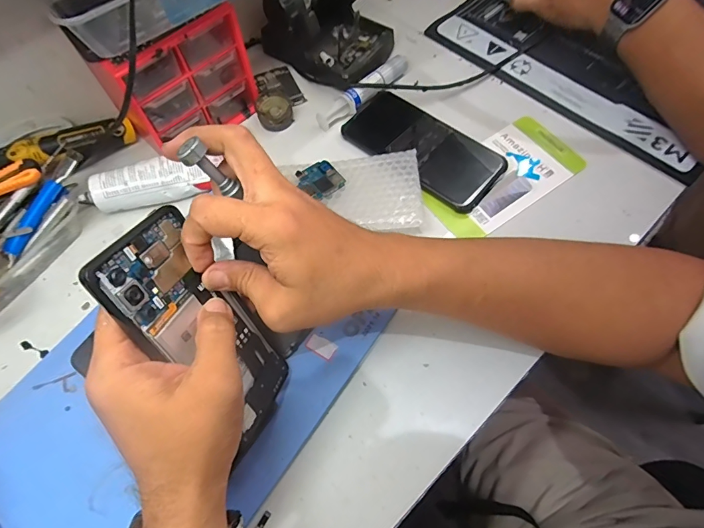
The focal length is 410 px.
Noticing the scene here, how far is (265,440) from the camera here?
0.315 metres

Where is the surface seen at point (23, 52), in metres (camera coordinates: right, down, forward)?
(-0.299, -0.192, 0.370)

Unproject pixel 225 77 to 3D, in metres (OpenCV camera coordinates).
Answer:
(-0.147, -0.216, 0.477)

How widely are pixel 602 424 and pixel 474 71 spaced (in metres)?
0.976

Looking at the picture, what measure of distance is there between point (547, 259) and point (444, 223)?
131 mm

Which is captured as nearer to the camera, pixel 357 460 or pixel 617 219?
pixel 357 460

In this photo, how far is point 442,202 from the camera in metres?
0.412

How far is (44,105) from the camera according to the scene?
0.405 m

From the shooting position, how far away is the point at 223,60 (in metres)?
0.406

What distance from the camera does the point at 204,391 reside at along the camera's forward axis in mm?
217

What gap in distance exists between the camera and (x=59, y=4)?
0.348 metres

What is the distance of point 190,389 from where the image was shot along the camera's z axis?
8.49 inches

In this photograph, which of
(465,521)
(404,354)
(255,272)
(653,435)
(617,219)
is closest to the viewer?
(255,272)

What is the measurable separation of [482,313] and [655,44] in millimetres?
354

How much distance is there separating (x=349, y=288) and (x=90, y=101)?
373 millimetres

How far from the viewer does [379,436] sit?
32.2 cm

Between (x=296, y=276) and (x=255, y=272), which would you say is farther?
(x=255, y=272)

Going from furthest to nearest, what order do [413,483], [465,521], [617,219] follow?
[465,521], [617,219], [413,483]

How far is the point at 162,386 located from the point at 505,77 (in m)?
0.486

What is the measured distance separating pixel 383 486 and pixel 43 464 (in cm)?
25.8

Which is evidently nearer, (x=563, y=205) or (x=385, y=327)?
(x=385, y=327)

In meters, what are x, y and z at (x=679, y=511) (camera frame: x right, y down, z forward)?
(0.314, 0.238, 0.404)

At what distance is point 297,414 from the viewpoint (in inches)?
12.70
